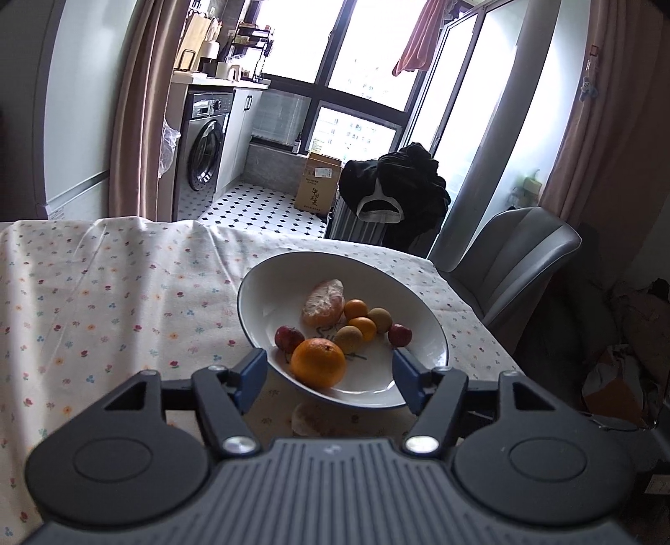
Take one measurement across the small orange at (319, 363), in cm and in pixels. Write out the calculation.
True size ≈ 4.2 cm
Edge pixels: (296, 348), (341, 378)
Apparent size = sqrt((341 - 296)^2 + (378 - 348)^2) = 54 px
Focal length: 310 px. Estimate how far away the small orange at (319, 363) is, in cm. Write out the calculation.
Depth = focal length * true size / apparent size = 310 * 4.2 / 54 = 24.1 cm
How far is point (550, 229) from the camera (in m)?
0.891
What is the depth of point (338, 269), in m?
0.360
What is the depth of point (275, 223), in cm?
214.2
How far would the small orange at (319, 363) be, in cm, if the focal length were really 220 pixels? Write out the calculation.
Depth = focal length * true size / apparent size = 220 * 4.2 / 54 = 17.1 cm
